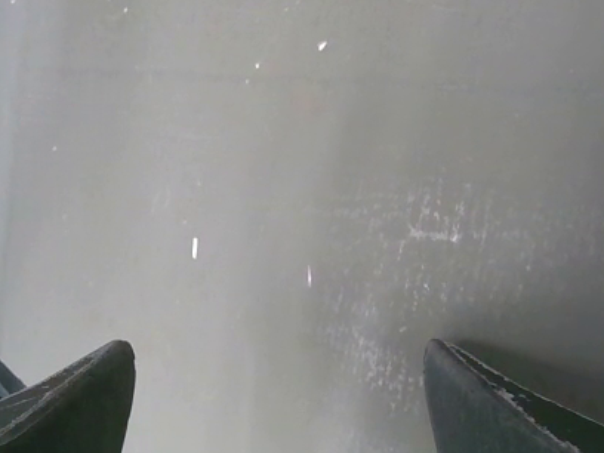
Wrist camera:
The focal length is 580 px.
Depth estimate for point [61, 108], please.
approx. 31.7 centimetres
Less than 9 centimetres between the lens and point [327, 147]?
no
At what distance from the camera does point [276, 59] appear?
approx. 20.0 centimetres
Between point [446, 64] and point [319, 227], which is nearer the lens?
point [446, 64]
Is point [12, 418] set back farther from the camera than point [27, 179]?
no
Find the distance between point [276, 59] and point [61, 108].
approx. 16.9 centimetres
